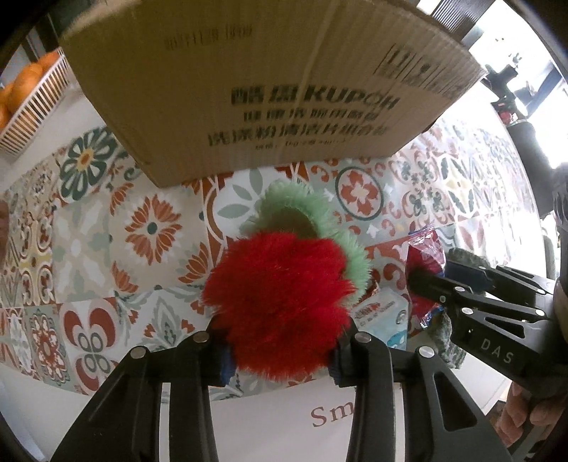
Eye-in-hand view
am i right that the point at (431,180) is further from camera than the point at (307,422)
Yes.
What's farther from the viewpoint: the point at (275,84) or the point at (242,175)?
point at (242,175)
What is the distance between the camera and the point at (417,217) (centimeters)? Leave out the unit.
19.7
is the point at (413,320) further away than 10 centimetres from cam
Yes.
